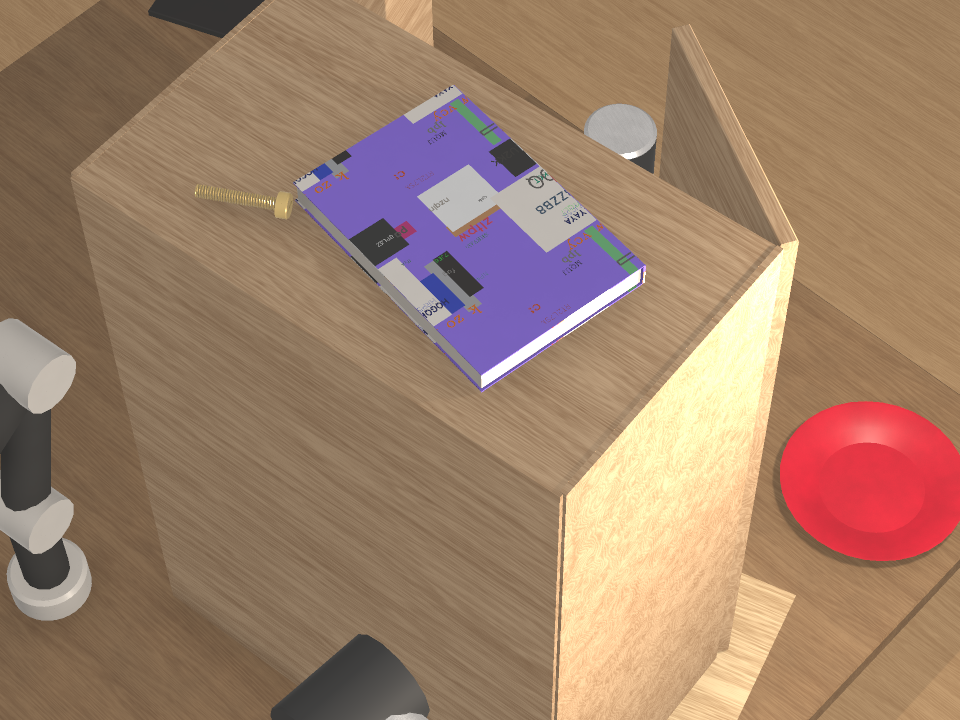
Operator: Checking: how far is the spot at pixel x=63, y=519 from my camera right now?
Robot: 2.03m
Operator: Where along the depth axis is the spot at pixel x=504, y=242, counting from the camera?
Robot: 1.57m
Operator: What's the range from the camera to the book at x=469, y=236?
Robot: 1.58m
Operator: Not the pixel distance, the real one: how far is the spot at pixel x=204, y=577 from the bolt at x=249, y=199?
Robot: 0.54m
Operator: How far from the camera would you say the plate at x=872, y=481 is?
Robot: 2.20m
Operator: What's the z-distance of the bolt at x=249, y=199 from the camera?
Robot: 1.61m
